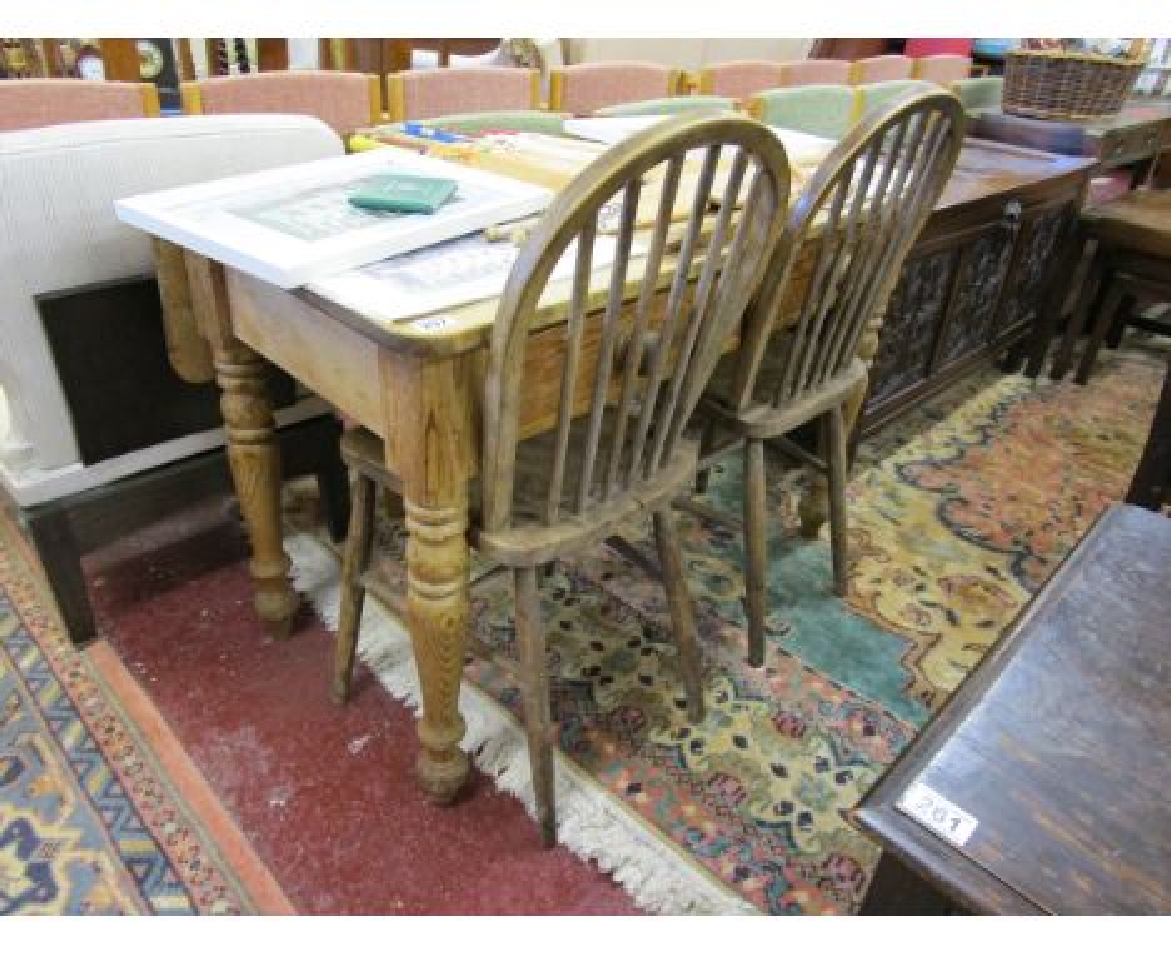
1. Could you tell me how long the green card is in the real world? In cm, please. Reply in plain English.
Best guess, 13 centimetres.
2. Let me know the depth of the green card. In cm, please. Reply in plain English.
Maybe 144 centimetres.
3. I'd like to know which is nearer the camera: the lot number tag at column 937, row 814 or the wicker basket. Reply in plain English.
The lot number tag, it seems.
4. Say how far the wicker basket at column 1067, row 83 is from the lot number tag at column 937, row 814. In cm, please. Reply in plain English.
Approximately 261 centimetres.
